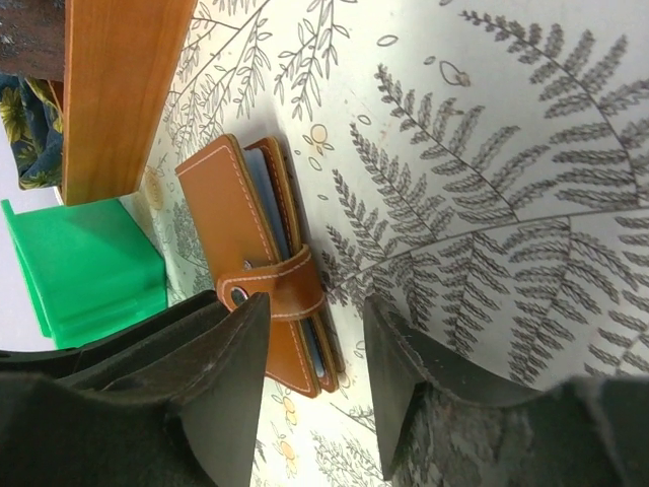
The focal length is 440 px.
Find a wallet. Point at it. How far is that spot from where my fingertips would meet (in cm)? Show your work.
Where the fingertips would meet: at (317, 302), depth: about 14.9 cm
Wallet: at (235, 183), depth: about 16.0 cm
Ahead = object depth - fingertip depth = 16.0 - 14.9 = 1.1 cm
Right of the fingertips: about -3.0 cm
Down from the fingertips: about -4.2 cm
Distance = sqrt(ahead^2 + right^2 + down^2) = sqrt(1.1^2 + (-3.0)^2 + (-4.2)^2) = 5.3 cm
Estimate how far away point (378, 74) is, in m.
0.123
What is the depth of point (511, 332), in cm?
11.3
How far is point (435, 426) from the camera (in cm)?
6.1
